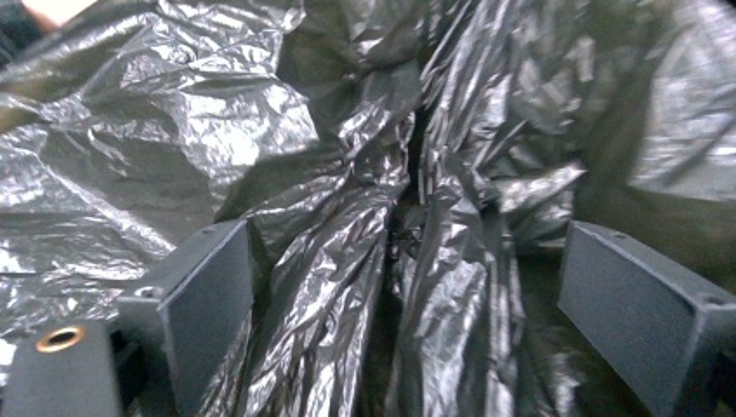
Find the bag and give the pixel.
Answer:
(330, 157)

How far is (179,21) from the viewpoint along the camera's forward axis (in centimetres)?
16.0

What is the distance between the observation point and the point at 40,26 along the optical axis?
11.00 inches
